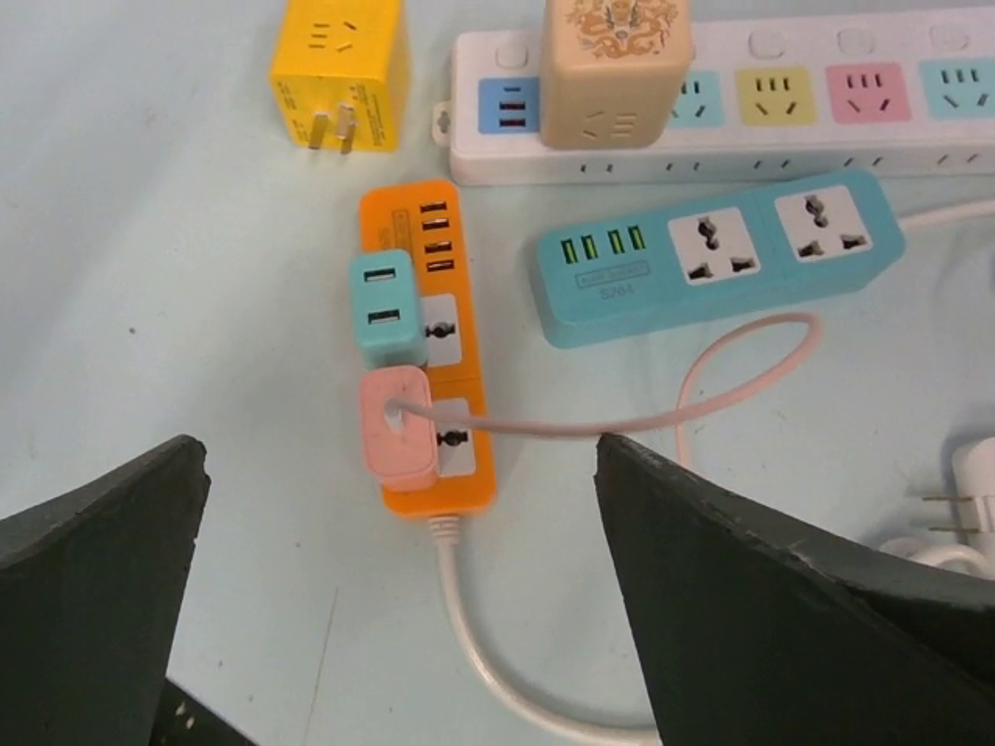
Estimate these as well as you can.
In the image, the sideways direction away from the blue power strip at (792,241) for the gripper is left.
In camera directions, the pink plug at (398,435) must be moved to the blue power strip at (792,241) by 17.6 centimetres to the right, 8.2 centimetres up and 5.1 centimetres forward.
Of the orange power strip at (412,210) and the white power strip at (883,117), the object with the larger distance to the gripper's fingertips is the white power strip.
